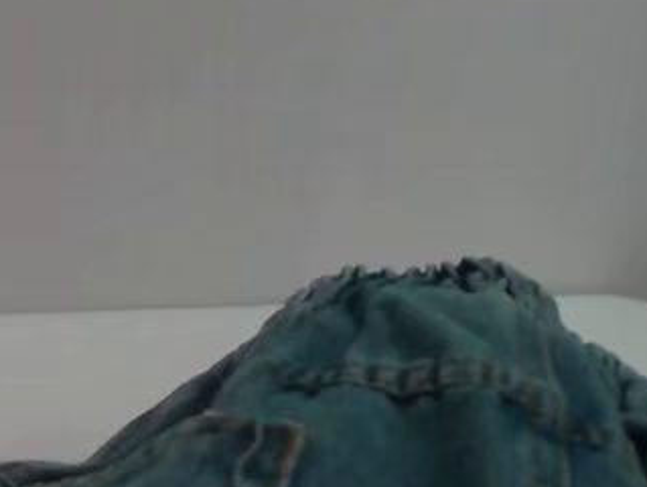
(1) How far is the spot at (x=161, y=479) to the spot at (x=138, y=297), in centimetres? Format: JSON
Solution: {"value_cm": 28.8}
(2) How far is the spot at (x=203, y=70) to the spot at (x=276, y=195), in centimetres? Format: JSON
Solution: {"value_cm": 7.3}
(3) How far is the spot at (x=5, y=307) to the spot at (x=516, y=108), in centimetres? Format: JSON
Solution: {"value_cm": 27.4}
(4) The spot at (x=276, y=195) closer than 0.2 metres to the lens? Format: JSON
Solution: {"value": false}
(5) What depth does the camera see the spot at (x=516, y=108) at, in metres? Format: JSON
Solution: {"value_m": 0.624}
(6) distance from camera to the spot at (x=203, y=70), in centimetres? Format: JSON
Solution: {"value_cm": 50.5}
